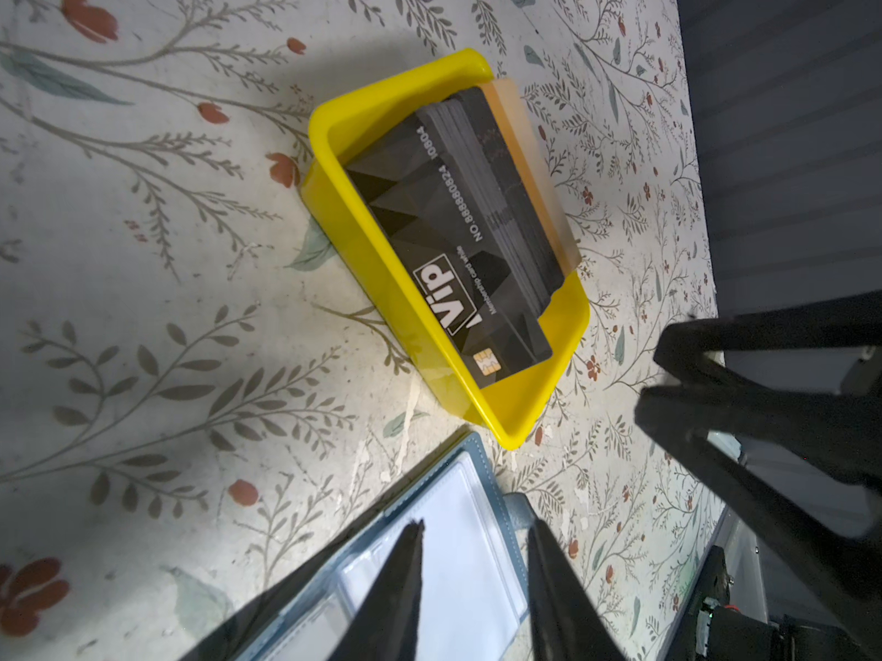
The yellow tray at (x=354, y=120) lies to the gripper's left.
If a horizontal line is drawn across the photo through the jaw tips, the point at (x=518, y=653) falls below it.
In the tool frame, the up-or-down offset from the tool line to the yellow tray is 91mm up.
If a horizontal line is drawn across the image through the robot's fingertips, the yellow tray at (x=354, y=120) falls above it.
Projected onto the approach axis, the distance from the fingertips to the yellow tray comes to 68mm.
